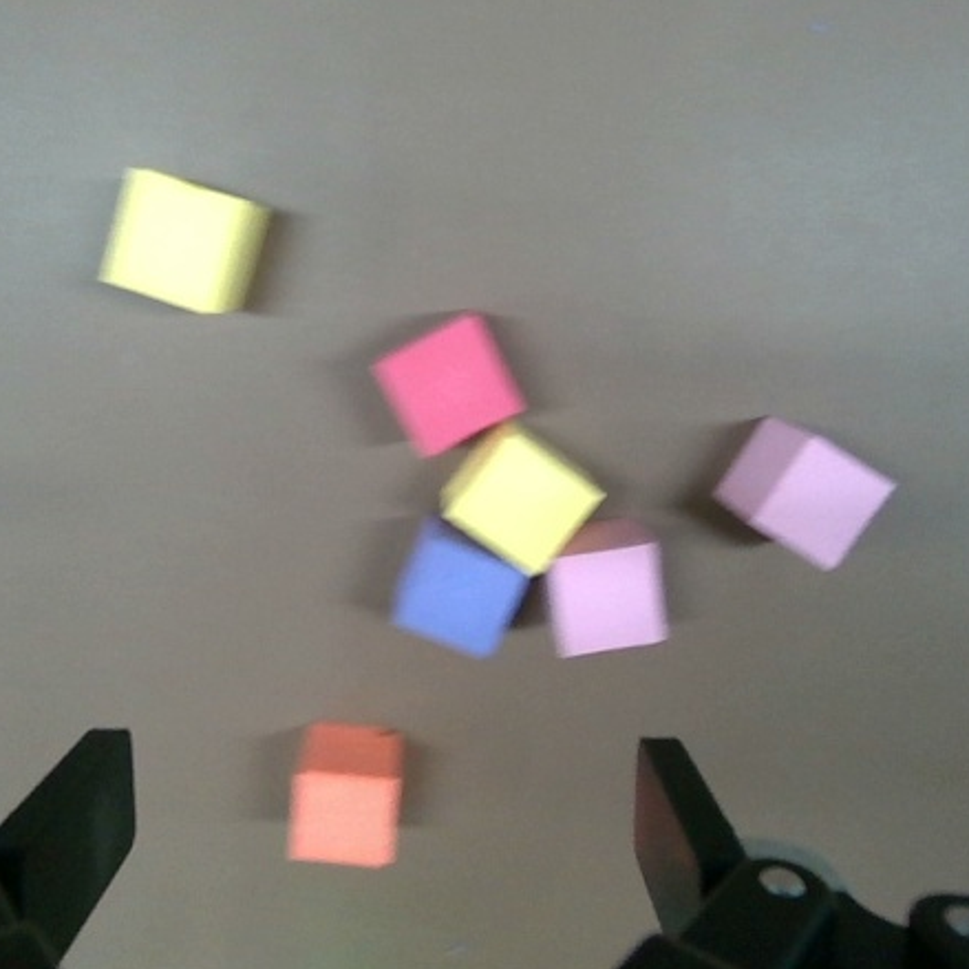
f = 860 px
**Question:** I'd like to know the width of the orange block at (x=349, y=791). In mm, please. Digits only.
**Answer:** 69

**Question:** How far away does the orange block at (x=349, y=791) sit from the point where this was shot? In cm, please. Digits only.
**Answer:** 53.1

